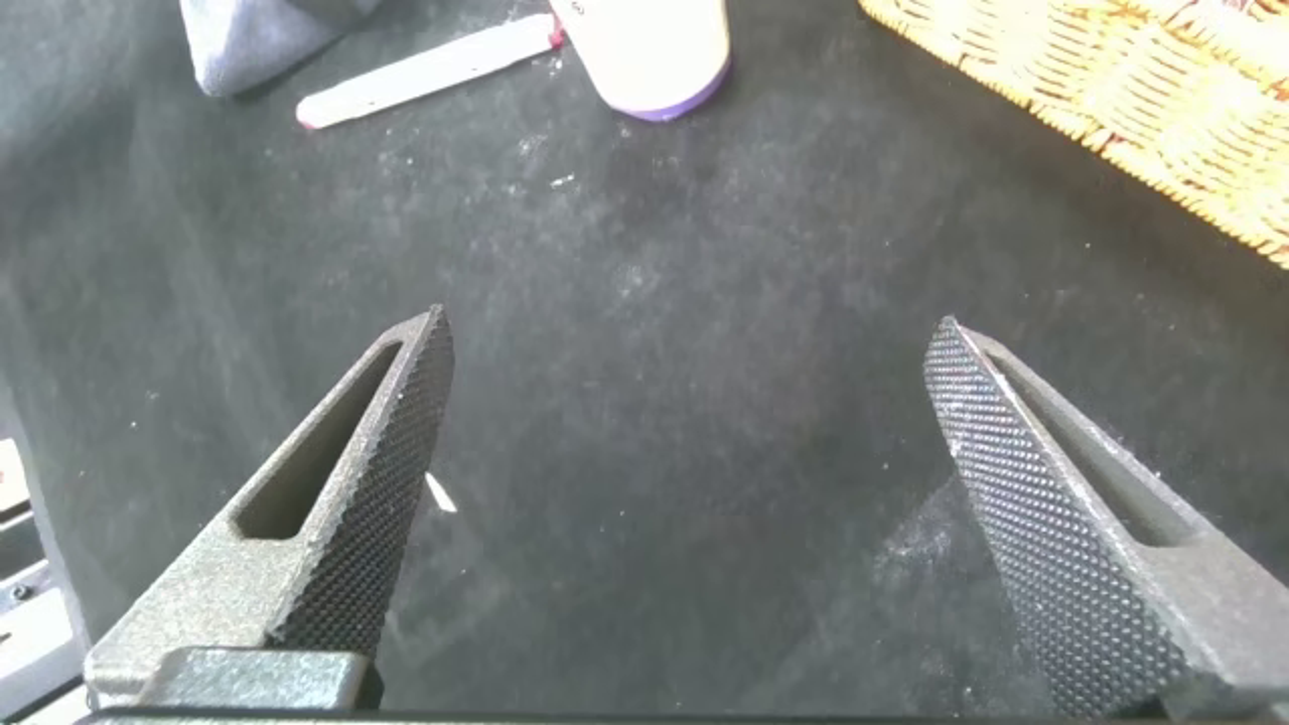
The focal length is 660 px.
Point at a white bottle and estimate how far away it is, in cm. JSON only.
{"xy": [651, 43], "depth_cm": 25.2}
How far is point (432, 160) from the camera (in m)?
0.330
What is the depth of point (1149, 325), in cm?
21.0
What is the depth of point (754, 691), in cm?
21.5
